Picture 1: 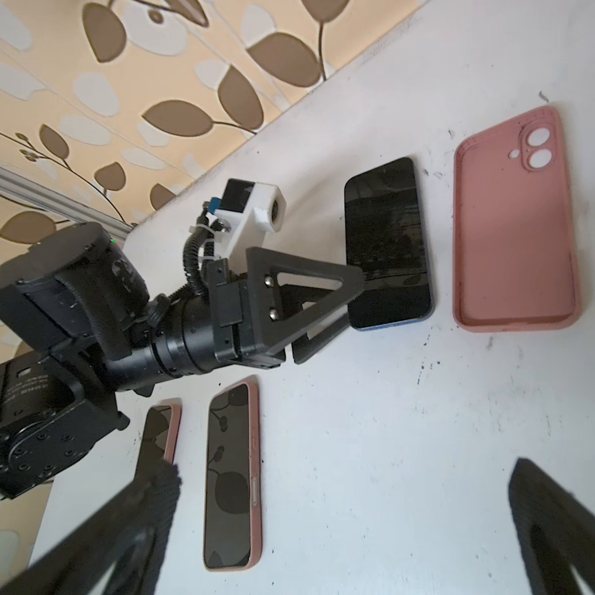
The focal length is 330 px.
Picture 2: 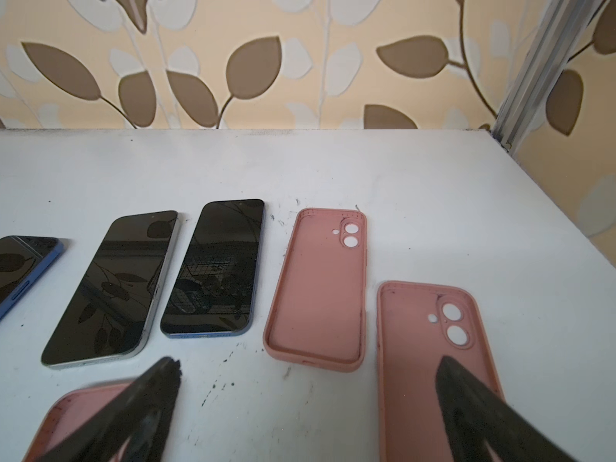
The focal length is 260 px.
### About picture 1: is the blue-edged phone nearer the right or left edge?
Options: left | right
right

